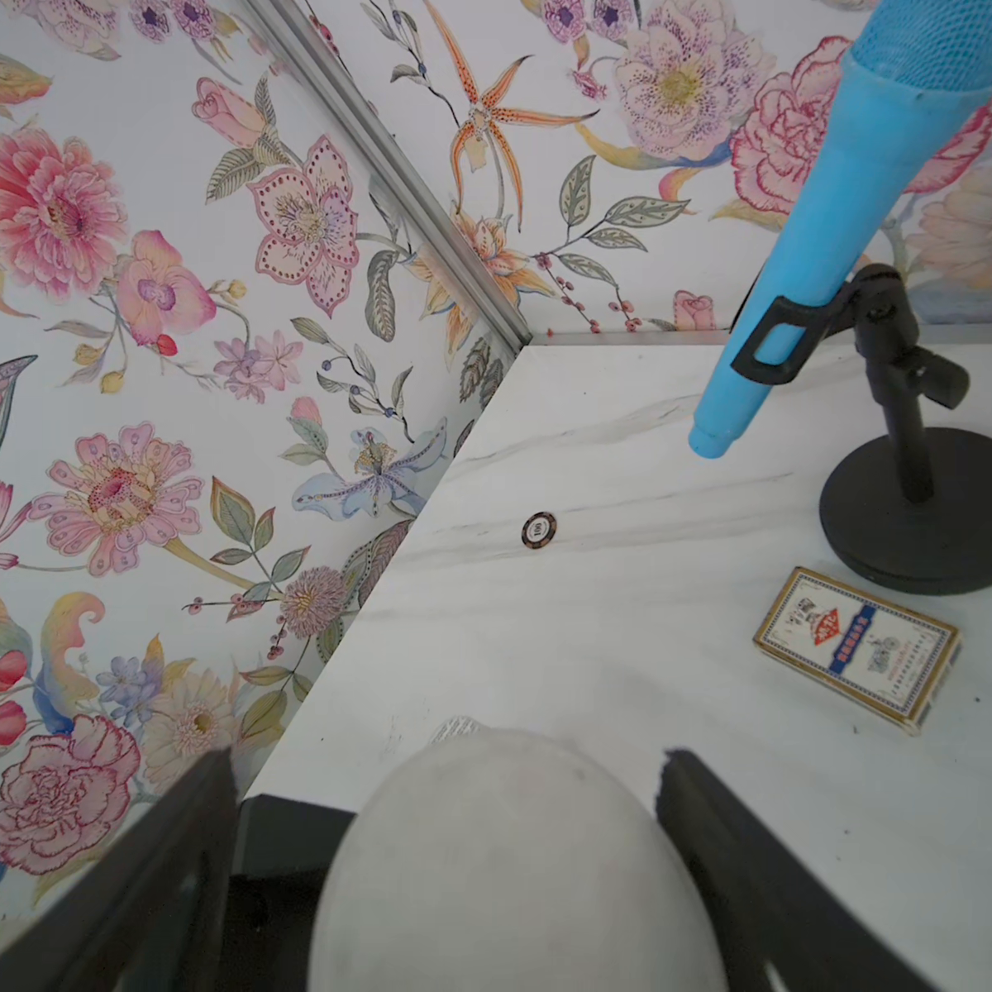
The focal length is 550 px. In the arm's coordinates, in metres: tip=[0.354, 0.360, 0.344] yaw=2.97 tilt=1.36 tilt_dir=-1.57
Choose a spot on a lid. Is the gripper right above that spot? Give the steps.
Lid: pixel (513, 860)
Where the gripper would land: (451, 791)
Gap right in the image ~ 0.016 m
Gap up in the image ~ -0.014 m
Image right, in the arm's axes = (cos(yaw), sin(yaw)) = (cos(2.97), sin(2.97)) = (-0.985, 0.171)
Image up, in the arm's axes = (-sin(yaw), cos(yaw)) = (-0.171, -0.985)
Move = gap right * image right + gap up * image up = 0.016 * (-0.985, 0.171) + (-0.014) * (-0.171, -0.985) = (-0.013, 0.017) m
New position = tip + move = (0.354, 0.360) + (-0.013, 0.017) = (0.341, 0.377) m
Length of the move = sqrt((-0.013)**2 + 0.017**2) = 0.021 m
Lined up (within 0.02 m)? 0.021 >= 0.02, so no
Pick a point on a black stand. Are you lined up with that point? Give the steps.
Black stand: pixel (935, 515)
Where the gripper would land: (451, 791)
Gap right in the image ~ 0.149 m
Gap up in the image ~ 0.207 m
Image right, in the arm's axes = (cos(yaw), sin(yaw)) = (cos(2.97), sin(2.97)) = (-0.985, 0.171)
Image up, in the arm's axes = (-sin(yaw), cos(yaw)) = (-0.171, -0.985)
Move = gap right * image right + gap up * image up = 0.149 * (-0.985, 0.171) + 0.207 * (-0.171, -0.985) = (-0.182, -0.178) m
New position = tip + move = (0.354, 0.360) + (-0.182, -0.178) = (0.172, 0.182) m
Length of the move = sqrt((-0.182)**2 + (-0.178)**2) = 0.255 m
Lined up (within 0.02 m)? 0.255 >= 0.02, so no
